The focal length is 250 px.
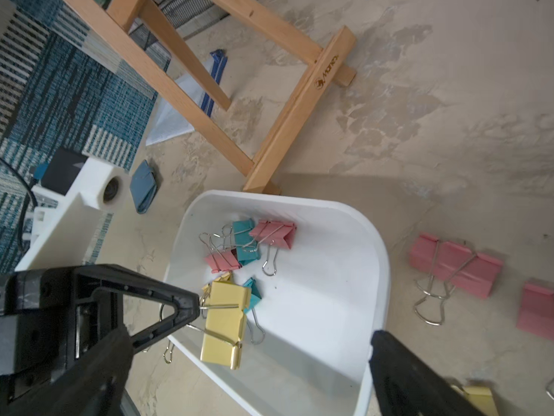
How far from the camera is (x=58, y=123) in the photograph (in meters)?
0.507

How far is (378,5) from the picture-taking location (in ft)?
0.787

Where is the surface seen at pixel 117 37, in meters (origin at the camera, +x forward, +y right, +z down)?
(0.199, -0.137, -0.136)

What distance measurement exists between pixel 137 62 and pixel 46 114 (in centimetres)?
47.3

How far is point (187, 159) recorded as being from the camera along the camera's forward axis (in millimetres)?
429

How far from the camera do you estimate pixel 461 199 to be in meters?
0.174

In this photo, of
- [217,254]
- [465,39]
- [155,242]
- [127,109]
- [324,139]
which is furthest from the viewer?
[127,109]

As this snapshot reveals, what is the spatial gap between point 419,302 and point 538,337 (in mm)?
53

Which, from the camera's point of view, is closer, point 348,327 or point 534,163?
point 534,163

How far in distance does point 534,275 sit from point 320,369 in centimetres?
14.6

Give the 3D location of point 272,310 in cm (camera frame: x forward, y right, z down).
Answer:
(24.7, -0.6, 9.3)

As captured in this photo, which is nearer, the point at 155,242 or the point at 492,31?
the point at 492,31

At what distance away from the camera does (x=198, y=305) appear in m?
0.209

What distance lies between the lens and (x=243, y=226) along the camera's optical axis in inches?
11.11

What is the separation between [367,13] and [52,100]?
24.54 inches

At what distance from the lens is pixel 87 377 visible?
0.067 m

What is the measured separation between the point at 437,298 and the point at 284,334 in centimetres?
12.6

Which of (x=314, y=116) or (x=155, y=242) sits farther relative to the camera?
(x=155, y=242)

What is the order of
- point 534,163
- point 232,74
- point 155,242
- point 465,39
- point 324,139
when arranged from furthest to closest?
point 155,242, point 232,74, point 324,139, point 465,39, point 534,163

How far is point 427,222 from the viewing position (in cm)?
18.5

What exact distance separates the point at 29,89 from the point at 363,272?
685 millimetres

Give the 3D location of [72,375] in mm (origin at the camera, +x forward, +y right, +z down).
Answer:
(65, -58, 44)

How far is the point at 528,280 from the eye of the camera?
0.502 ft
